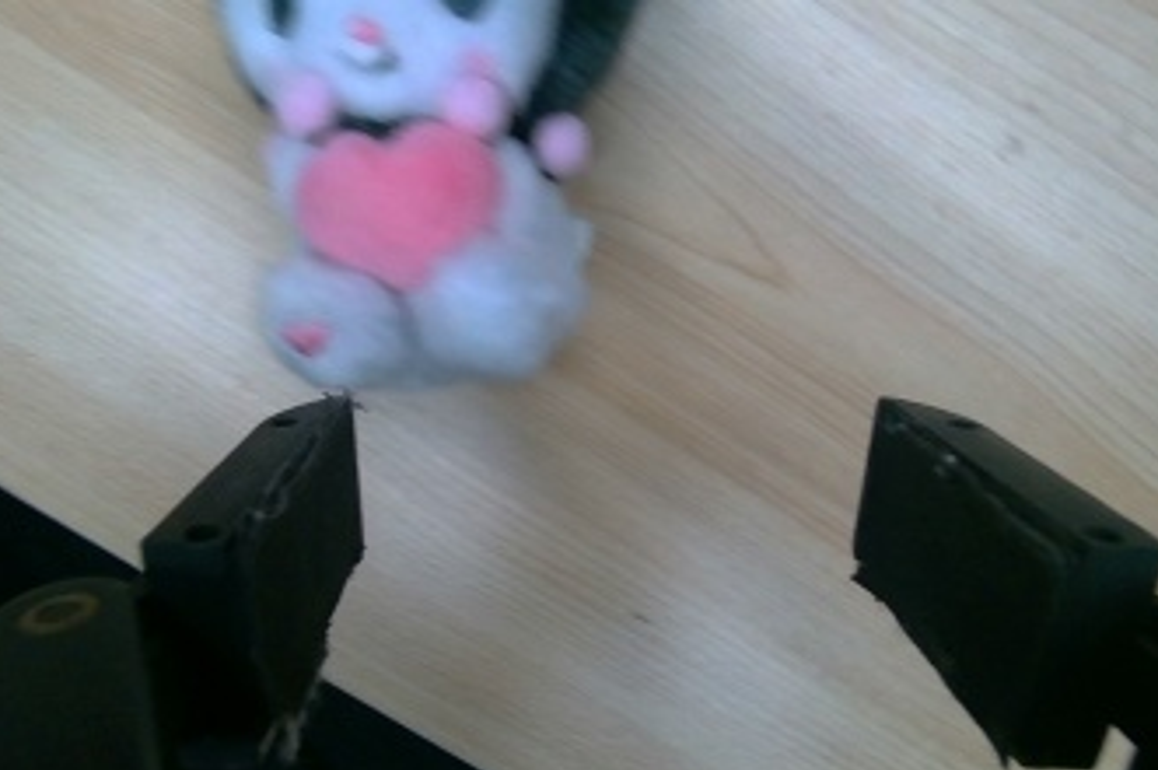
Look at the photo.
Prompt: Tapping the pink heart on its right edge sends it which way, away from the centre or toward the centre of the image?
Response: away from the centre

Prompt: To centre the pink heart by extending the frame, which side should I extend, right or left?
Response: left

